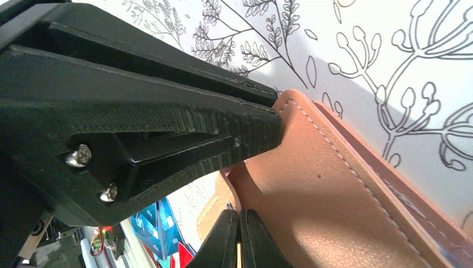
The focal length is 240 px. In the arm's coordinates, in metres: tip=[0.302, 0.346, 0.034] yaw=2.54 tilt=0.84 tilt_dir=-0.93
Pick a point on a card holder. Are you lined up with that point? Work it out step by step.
Card holder: pixel (345, 212)
Going straight down, the gripper lands at: (280, 201)
Offset right in the picture: about 0.037 m
Offset up in the picture: about 0.015 m (measured parallel to the ground, though from here the point appears below the landing spot)
Picture right, in the arm's axes = (cos(yaw), sin(yaw)) = (cos(2.54), sin(2.54)) = (-0.824, 0.566)
Picture up, in the arm's axes = (-sin(yaw), cos(yaw)) = (-0.566, -0.824)
Move = offset right * picture right + offset up * picture up = 0.037 * (-0.824, 0.566) + 0.015 * (-0.566, -0.824) = (-0.039, 0.009) m
New position = tip + move = (0.302, 0.346) + (-0.039, 0.009) = (0.263, 0.355) m
Distance to move = sqrt((-0.039)^2 + 0.009^2) = 0.040 m
Lined up (within 0.02 m)? 0.040 >= 0.02, so no
